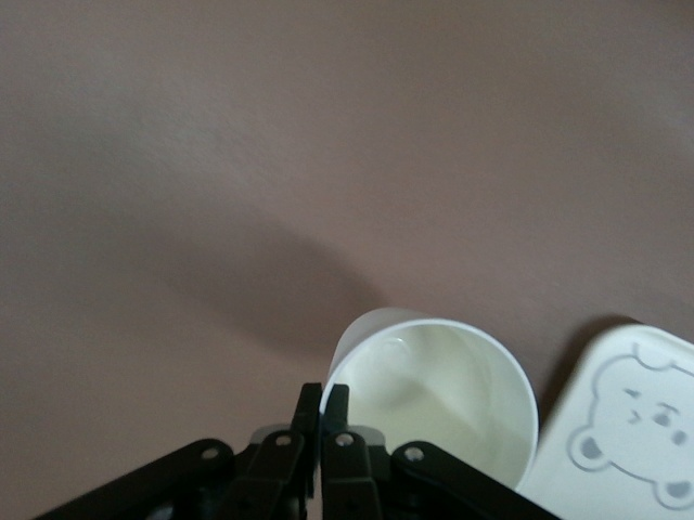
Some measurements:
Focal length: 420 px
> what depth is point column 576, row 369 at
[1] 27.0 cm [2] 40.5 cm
1
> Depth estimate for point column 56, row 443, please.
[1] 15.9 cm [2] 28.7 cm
2
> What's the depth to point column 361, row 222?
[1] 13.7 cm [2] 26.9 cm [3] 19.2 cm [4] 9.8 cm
2
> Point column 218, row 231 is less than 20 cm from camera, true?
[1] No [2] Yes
1
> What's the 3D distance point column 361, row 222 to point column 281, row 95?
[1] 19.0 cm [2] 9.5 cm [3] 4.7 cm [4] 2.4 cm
2
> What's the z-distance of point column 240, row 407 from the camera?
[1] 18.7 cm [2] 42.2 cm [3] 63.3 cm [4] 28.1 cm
4
